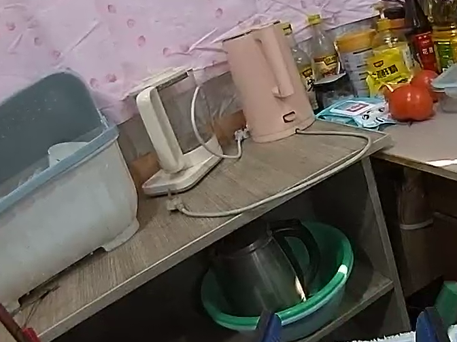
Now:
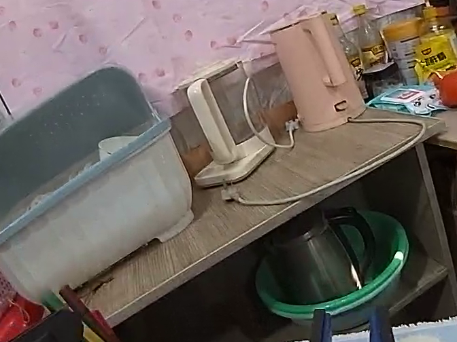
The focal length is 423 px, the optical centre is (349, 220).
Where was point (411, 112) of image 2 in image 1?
[359, 125]
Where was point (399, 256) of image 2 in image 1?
[343, 269]
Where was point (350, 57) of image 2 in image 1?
[302, 67]
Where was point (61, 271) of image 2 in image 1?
[8, 278]
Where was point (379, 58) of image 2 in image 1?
[331, 69]
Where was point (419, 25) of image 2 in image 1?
[373, 37]
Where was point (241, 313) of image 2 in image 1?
[188, 323]
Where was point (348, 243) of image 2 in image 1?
[293, 255]
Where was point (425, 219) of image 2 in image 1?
[370, 233]
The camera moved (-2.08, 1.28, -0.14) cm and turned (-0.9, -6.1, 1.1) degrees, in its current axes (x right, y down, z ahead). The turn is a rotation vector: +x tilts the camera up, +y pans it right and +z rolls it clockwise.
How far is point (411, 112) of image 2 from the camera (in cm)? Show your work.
In image 1: (359, 125)
Lens distortion: small
Corrected for the turn = (359, 125) rotated by (0.9, 6.1, -1.1) degrees = (403, 117)
Parallax in x = 403 - 411 = -8 px, too small to triangulate
Depth ≈ 82.3 cm
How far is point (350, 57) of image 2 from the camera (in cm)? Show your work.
In image 1: (302, 67)
Lens distortion: too large to triangulate
Depth ≈ 102.2 cm
